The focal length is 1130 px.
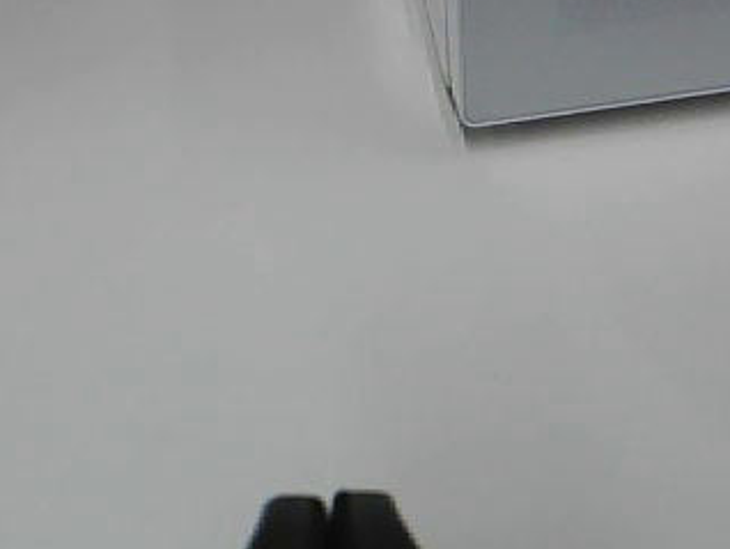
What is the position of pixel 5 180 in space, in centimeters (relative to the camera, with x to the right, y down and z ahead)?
(-18.2, -4.8, 56.8)

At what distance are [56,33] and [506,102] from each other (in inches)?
11.31

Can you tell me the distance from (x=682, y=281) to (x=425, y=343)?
10.9 cm

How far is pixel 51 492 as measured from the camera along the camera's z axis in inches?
16.97

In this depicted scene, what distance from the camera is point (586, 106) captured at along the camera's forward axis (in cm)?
53.1

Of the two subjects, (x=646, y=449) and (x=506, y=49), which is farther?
(x=506, y=49)

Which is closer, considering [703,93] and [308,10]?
[703,93]

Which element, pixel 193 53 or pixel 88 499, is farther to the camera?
pixel 193 53

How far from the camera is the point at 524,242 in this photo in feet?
1.64

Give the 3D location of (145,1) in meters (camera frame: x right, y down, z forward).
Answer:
(-0.131, -0.163, 0.673)

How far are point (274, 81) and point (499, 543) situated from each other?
30.0 centimetres

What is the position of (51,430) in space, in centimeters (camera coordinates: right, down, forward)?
(-12.6, 6.3, 45.3)

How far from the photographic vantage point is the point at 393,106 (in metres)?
0.58

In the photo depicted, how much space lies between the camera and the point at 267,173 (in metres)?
0.55

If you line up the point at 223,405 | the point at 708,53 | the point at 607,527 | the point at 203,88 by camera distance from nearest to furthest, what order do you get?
the point at 607,527 → the point at 223,405 → the point at 708,53 → the point at 203,88

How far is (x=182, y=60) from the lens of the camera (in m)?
0.63

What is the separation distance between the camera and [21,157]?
58.1 centimetres

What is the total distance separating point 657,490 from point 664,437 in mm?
24

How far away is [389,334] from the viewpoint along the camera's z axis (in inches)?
18.52

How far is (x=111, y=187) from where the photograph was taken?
21.87 inches

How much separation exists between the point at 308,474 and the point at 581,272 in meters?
0.15

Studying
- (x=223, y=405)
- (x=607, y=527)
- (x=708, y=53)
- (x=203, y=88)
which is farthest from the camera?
(x=203, y=88)

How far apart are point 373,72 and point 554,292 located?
18.3cm
